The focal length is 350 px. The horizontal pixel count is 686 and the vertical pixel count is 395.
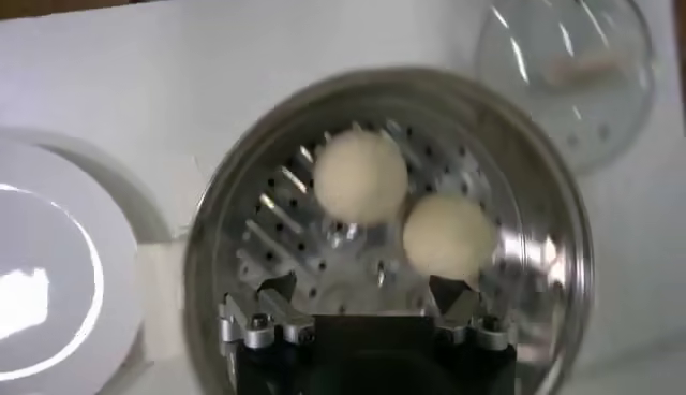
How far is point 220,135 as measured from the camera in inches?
16.55

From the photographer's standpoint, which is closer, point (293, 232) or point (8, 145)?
point (293, 232)

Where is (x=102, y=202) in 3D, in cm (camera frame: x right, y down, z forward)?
(-27.2, 0.4, 38.7)

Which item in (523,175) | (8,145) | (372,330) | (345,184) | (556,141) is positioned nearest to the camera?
(372,330)

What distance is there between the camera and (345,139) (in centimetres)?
27.5

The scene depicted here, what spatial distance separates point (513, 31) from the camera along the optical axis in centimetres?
48.3

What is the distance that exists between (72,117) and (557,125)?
62.2 cm

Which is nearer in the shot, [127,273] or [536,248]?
[536,248]

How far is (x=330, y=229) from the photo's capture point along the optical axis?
0.308 m

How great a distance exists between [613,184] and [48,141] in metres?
0.749

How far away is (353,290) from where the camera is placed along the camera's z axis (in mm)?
311

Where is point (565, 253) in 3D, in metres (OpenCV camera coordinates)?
(0.182, 0.046, 0.291)

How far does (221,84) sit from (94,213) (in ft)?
0.668

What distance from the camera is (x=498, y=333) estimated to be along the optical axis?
0.146 m

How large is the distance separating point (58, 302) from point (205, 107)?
0.275 m

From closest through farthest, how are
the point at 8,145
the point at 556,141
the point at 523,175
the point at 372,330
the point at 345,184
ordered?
the point at 372,330, the point at 345,184, the point at 523,175, the point at 8,145, the point at 556,141

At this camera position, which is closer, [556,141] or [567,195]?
[567,195]

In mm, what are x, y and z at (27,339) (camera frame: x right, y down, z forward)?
(-356, 156, 389)

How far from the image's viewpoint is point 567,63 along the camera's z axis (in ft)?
1.638

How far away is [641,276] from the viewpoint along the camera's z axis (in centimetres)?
54.7

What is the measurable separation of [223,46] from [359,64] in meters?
0.167

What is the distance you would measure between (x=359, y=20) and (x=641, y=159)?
0.475 m

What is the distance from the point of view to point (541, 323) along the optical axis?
291mm
